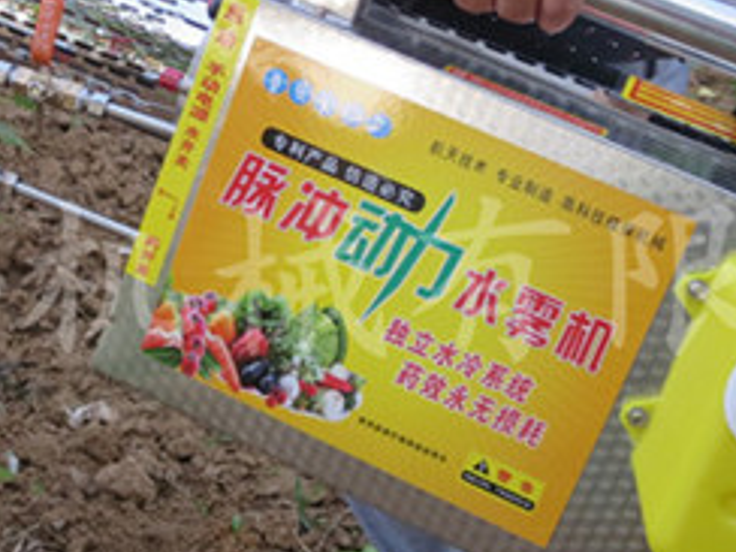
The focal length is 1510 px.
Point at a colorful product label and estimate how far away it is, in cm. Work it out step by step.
Location: (402, 282)
Endpoints: (173, 155), (613, 396)
Size in the image = sqrt((613 - 173)^2 + (396 - 155)^2) = 502 px
Real size ≈ 27.5 cm
Distance = focal length * real size / size in the image = 1510 * 27.5 / 502 = 82.7 cm
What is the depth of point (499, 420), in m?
0.82
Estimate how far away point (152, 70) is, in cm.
93.2
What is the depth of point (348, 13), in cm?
86.5
